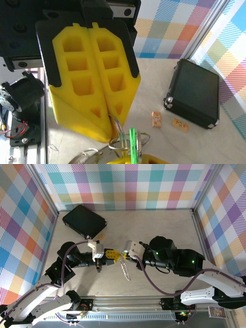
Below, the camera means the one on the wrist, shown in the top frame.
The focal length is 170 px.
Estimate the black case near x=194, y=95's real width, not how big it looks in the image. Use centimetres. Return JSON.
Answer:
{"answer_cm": 20.9}
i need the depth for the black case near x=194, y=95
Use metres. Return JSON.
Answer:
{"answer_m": 0.647}
